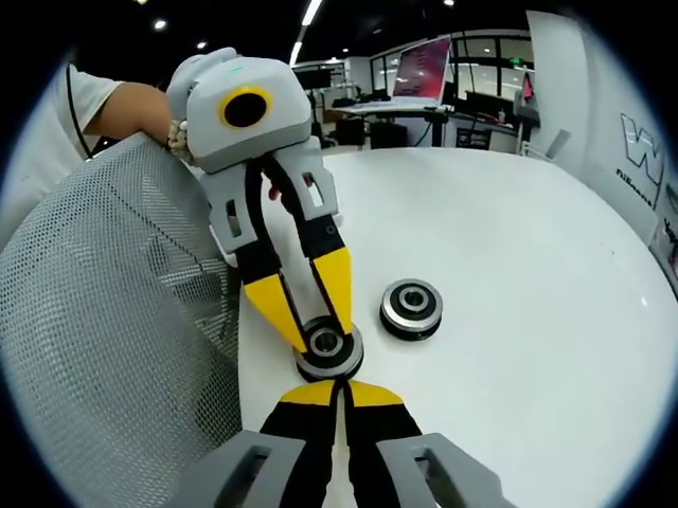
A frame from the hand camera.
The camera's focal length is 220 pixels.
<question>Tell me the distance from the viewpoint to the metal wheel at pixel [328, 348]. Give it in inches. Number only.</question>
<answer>5.1</answer>
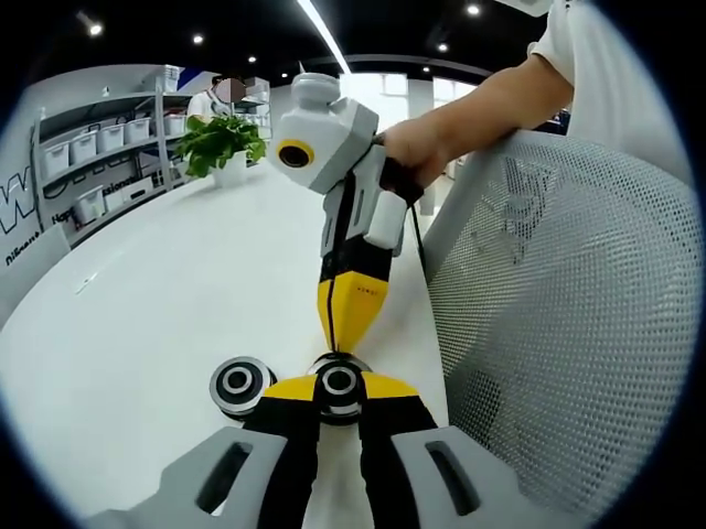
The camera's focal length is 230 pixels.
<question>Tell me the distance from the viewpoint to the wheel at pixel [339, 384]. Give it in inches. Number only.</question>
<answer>5.1</answer>
